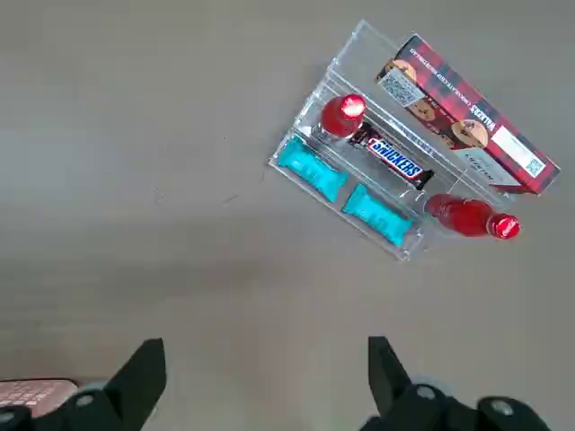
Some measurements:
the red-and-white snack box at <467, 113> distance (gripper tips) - 36.3 centimetres
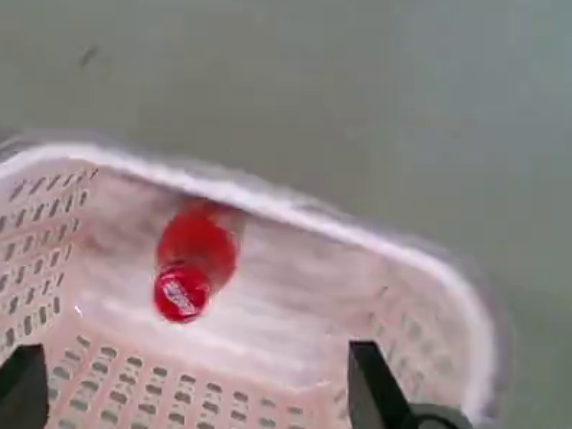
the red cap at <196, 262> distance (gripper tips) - 20.6 centimetres
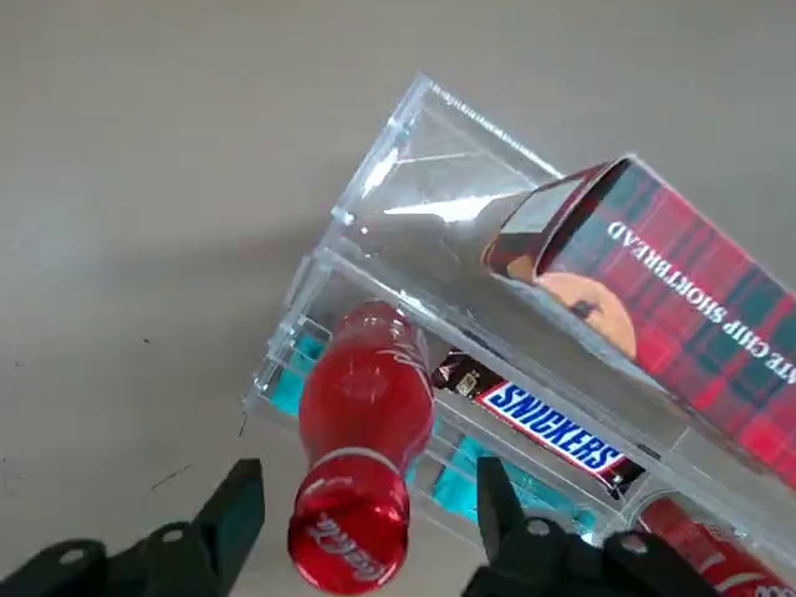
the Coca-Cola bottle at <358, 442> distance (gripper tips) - 3.0 centimetres
